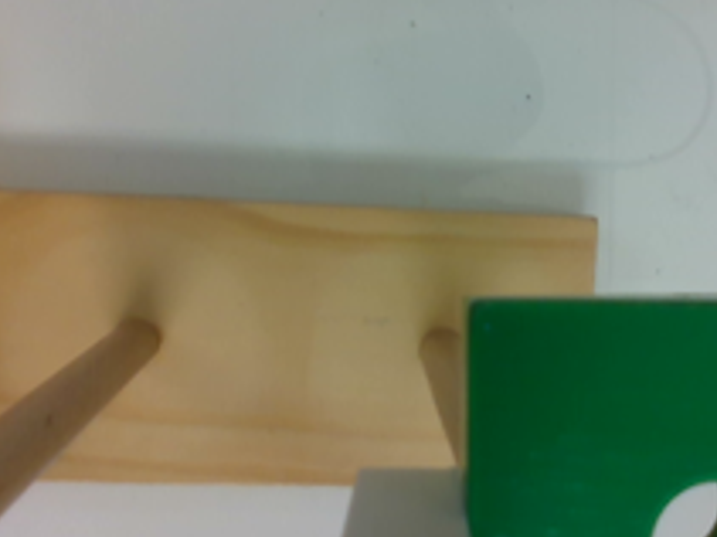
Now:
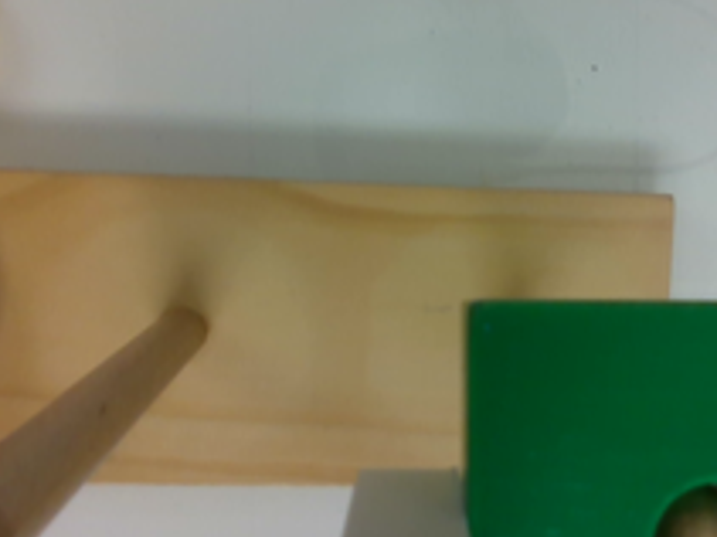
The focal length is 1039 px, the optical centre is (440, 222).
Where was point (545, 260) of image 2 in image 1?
[477, 276]
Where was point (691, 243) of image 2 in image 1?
[617, 260]
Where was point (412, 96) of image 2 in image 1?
[358, 122]
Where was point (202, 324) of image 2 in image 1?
[155, 334]
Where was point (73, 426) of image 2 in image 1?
[20, 435]
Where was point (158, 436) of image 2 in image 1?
[113, 438]
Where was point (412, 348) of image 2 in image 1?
[353, 358]
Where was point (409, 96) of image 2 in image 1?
[355, 122]
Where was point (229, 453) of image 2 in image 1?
[180, 455]
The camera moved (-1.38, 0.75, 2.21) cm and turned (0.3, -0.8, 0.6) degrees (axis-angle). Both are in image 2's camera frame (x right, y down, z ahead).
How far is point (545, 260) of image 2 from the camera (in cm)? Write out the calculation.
Same point in image 1: (477, 276)
Lens distortion: small
With the camera's turn undone = (477, 276) rotated by (-0.3, 0.8, -0.6) degrees = (492, 281)
Disparity in x = 492 − 545 = -53 px
Pixels from centre = 492 − 440 = 52 px
Depth = (focal length × move right − pixels from centre × move ahead) ÷ disparity = (1039 × (-1.38) − 52 × 2.21) ÷ (-53) = (-1433.82 − 114.92) ÷ (-53) = -1548.74 ÷ (-53) = 29.2 cm
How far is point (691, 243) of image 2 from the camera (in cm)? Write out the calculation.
Same point in image 1: (617, 260)
Lens distortion: small
With the camera's turn undone = (617, 260) rotated by (-0.3, 0.8, -0.6) degrees = (632, 264)
Disparity in x = 632 − 691 = -59 px
Pixels from centre = 632 − 440 = 192 px
Depth = (focal length × move right − pixels from centre × move ahead) ÷ disparity = (1039 × (-1.38) − 192 × 2.21) ÷ (-59) = (-1433.82 − 424.32) ÷ (-59) = -1858.14 ÷ (-59) = 31.5 cm
